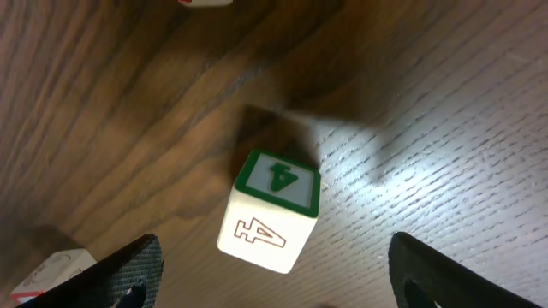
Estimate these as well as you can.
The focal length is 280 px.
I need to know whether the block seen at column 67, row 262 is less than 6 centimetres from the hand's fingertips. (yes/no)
no
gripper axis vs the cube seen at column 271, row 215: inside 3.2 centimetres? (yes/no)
yes
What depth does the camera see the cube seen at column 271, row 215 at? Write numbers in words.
nine centimetres
